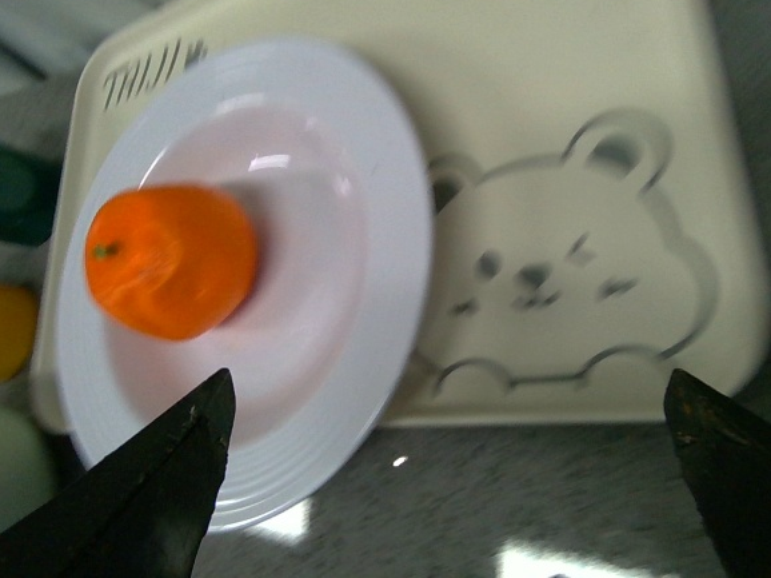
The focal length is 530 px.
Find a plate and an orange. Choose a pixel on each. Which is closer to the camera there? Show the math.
Plate: pixel (286, 123), depth ~ 26.5 cm
Orange: pixel (171, 251), depth ~ 22.2 cm
Compare the depths: 22.2 < 26.5
Closer to the camera: orange
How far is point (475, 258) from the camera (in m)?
0.233
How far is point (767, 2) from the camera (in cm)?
20.1
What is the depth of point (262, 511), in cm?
21.2
